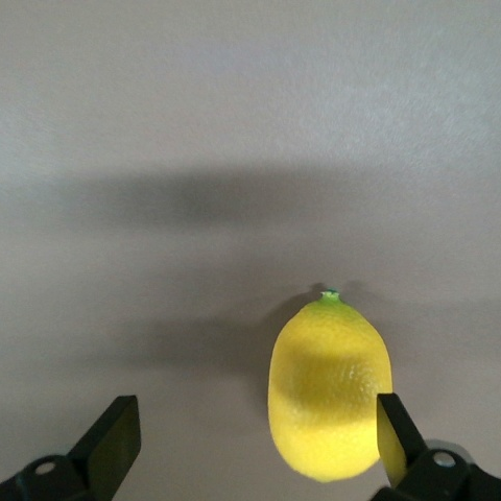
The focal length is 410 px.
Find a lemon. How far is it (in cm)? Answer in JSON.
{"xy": [330, 370], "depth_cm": 17.6}
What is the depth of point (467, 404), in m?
0.230
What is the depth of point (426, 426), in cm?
23.5
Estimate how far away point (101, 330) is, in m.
0.236
